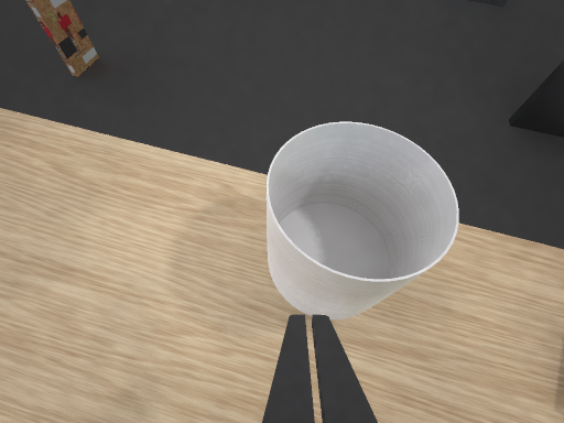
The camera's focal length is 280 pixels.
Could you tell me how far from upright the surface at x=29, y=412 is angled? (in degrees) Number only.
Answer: 90
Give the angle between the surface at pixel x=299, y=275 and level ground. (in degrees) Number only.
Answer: 90
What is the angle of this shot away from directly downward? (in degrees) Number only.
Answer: 31
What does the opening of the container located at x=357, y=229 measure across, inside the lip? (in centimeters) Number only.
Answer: 9.5
